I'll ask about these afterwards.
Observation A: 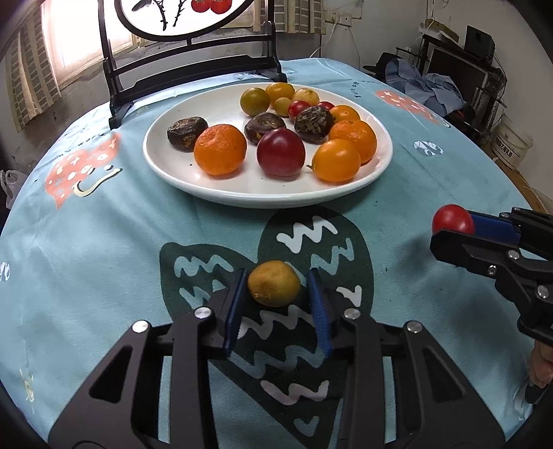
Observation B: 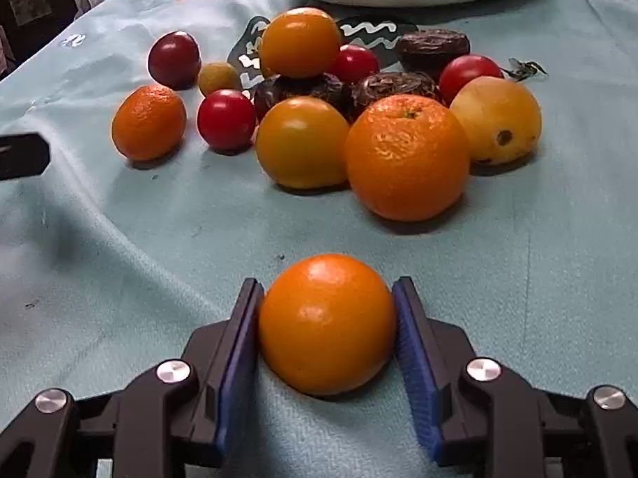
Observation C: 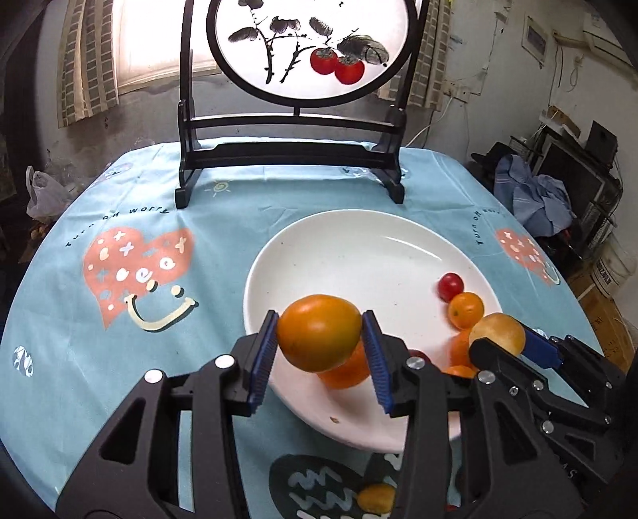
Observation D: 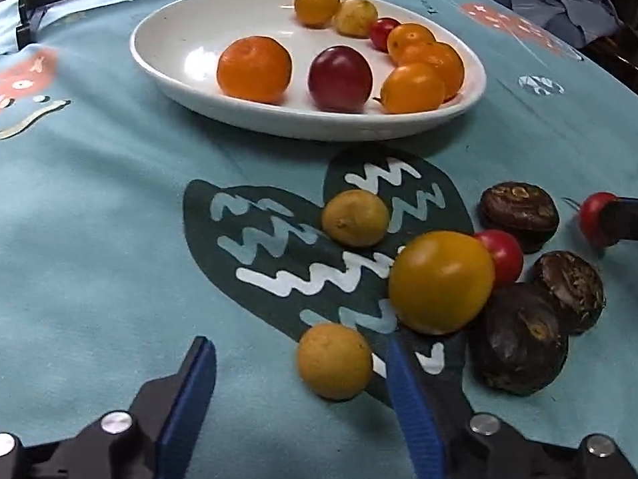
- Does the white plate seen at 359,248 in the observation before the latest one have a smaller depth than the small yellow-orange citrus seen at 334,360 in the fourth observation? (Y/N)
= N
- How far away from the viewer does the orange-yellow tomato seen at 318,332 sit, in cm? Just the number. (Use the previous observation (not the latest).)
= 9.7
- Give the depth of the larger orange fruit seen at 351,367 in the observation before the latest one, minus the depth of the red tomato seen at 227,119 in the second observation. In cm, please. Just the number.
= -5.3
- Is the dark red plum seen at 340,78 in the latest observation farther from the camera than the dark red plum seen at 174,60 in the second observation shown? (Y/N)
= N
